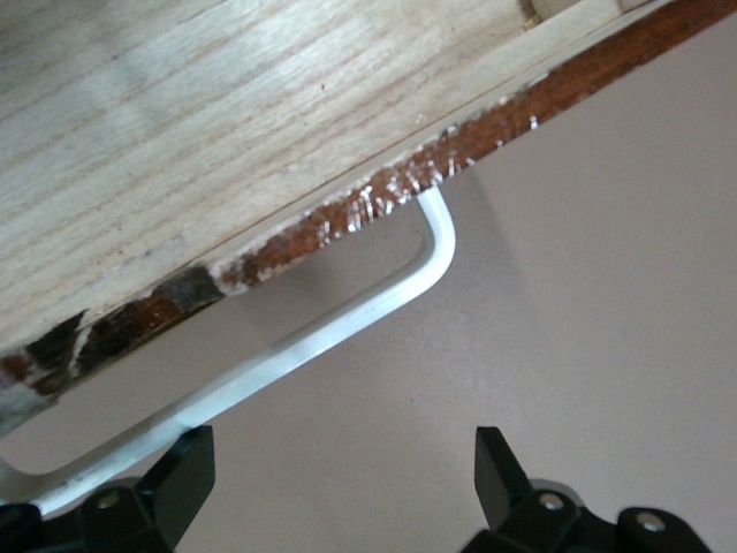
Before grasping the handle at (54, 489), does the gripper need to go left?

yep

